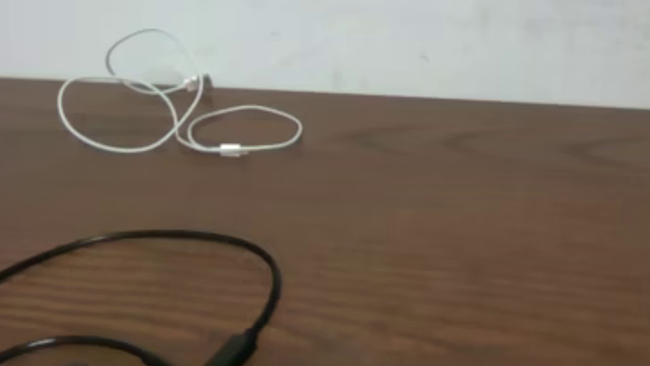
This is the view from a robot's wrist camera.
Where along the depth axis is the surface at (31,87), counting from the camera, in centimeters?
64.2
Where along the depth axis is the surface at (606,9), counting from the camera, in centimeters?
53.8
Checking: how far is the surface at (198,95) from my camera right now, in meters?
0.603
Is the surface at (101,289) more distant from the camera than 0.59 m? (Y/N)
N
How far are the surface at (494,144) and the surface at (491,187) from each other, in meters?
0.076
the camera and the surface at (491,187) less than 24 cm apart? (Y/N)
N
